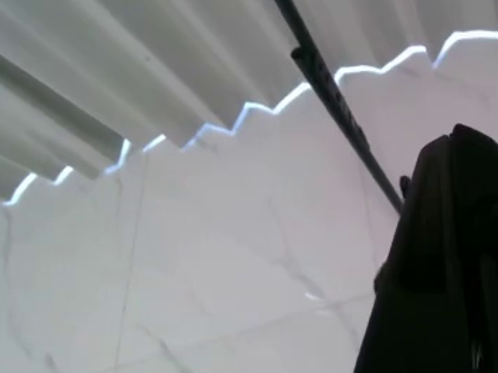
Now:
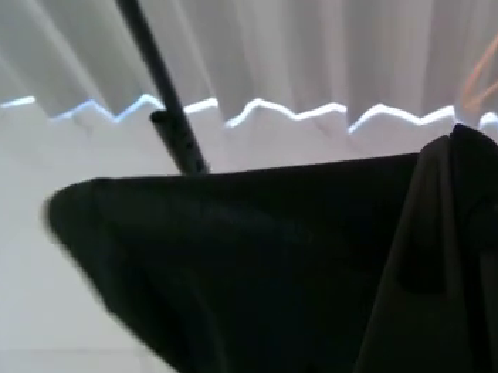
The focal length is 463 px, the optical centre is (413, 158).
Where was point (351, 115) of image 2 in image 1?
[431, 52]
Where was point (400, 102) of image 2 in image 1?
[474, 23]
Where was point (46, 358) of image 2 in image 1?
[261, 333]
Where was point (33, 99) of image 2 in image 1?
[164, 137]
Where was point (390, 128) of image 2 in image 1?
[472, 50]
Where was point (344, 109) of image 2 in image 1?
[423, 49]
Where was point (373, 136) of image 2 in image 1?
[459, 64]
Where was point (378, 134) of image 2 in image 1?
[462, 60]
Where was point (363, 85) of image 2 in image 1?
[434, 16]
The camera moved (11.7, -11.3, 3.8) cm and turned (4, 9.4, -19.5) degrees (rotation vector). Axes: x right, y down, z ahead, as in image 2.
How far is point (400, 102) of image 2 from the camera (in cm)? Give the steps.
In image 1: (474, 23)
Lens distortion: small
With the camera's turn undone = (474, 23) rotated by (-4, -9.4, 19.5) degrees = (434, 73)
Disparity in x = 434 - 400 = 34 px
Pixels from centre = 434 - 413 = 21 px
Depth = (focal length * move right - pixels from centre * move ahead) / disparity = (463 * 11.7 - 21 * 3.8) / 34 = (5417.1 - 79.8) / 34 = 5337.3 / 34 = 157.0 cm
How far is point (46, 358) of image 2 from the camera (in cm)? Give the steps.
In image 1: (261, 333)
Lens distortion: too large to triangulate
Depth ≈ 105.7 cm
